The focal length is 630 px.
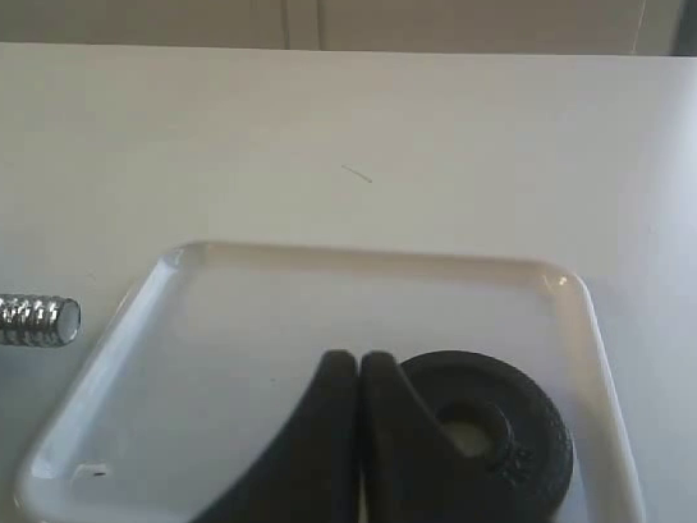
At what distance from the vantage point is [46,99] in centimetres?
61.5

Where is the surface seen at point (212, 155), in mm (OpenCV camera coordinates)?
(-112, -87, 516)

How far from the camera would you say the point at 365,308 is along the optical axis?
14.43 inches

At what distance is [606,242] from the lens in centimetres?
40.9

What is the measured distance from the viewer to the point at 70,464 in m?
0.293

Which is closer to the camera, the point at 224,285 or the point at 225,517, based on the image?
the point at 225,517

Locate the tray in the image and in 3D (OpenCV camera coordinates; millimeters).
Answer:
(365, 256), at (11, -3, 399)

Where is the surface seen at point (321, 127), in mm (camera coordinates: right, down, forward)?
(-24, -118, 549)

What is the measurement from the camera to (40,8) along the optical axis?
34.56 inches

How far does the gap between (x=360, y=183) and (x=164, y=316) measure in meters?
0.181

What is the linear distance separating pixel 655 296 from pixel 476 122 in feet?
0.776

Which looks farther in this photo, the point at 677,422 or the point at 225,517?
the point at 677,422

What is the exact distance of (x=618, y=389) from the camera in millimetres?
317

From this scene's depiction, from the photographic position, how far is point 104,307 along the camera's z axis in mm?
376

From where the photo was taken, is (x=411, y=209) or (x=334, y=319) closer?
(x=334, y=319)

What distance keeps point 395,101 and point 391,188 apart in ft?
0.501

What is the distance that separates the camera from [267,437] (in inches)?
11.80

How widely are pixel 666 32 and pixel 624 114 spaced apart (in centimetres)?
30.4
